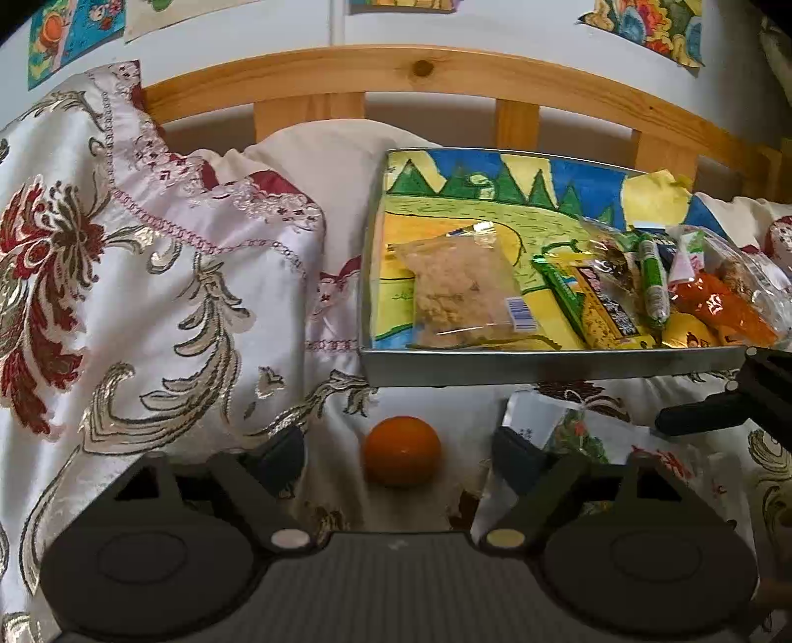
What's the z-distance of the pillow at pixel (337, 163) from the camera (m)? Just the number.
0.299

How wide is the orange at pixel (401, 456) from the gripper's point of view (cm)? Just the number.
3.4

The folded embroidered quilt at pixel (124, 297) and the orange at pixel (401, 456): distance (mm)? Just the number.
189

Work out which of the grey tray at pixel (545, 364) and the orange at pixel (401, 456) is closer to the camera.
orange

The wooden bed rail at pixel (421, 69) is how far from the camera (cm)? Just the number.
29.5

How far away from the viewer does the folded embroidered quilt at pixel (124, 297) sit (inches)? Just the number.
7.0

